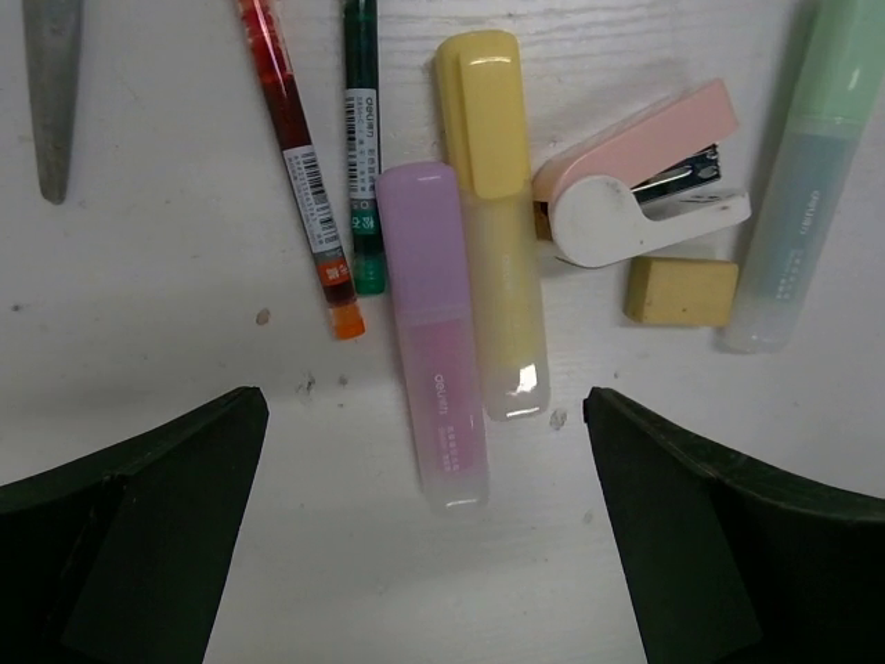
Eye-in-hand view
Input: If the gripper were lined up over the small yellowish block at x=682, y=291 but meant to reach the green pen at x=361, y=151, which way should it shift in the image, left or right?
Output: left
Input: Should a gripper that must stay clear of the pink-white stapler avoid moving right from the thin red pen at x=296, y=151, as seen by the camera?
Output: yes
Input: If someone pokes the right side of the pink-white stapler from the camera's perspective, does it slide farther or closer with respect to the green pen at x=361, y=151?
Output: closer
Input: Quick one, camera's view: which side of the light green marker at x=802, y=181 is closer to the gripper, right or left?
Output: left
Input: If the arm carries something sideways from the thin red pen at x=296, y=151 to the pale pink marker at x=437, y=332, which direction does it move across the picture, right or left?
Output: right
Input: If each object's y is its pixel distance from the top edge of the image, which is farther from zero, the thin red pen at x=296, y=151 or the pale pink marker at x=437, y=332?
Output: the pale pink marker
